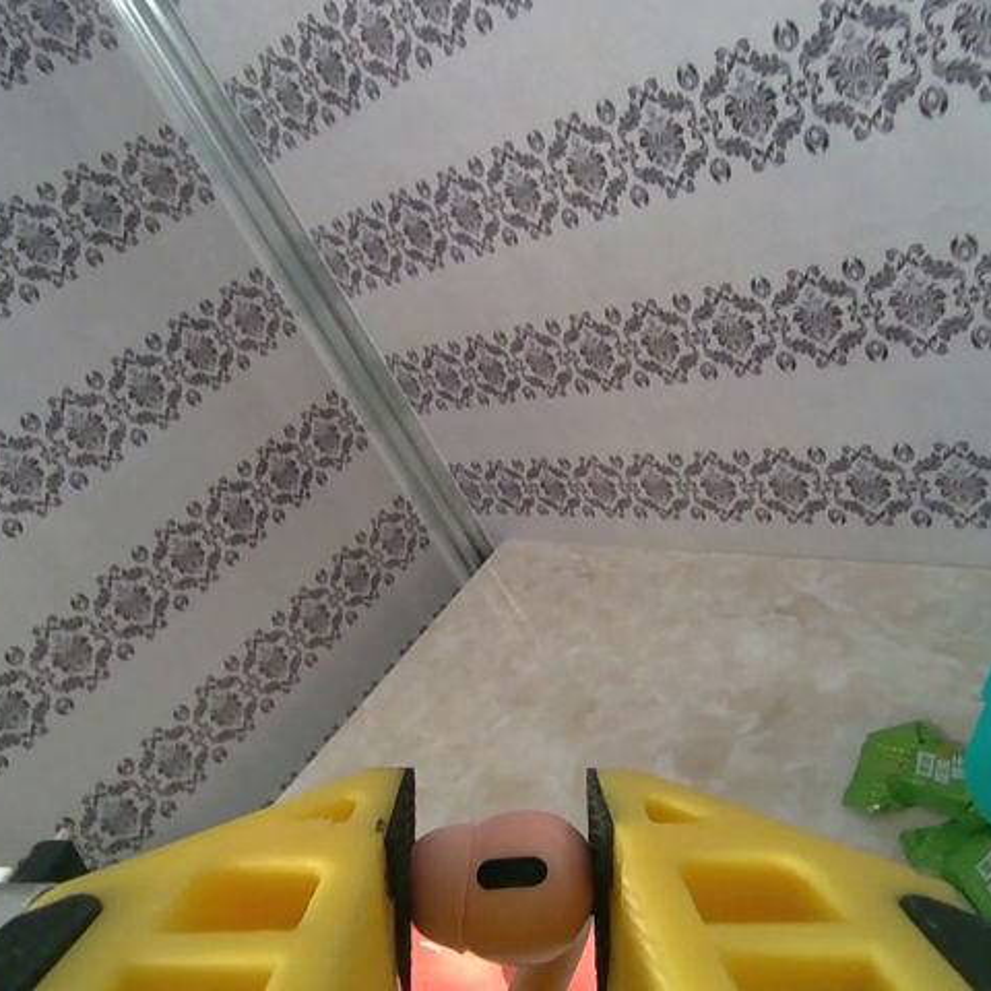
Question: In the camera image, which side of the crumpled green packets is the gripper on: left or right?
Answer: left

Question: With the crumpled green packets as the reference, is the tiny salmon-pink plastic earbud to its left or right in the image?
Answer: left

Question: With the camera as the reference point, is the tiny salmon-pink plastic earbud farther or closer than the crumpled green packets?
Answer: closer

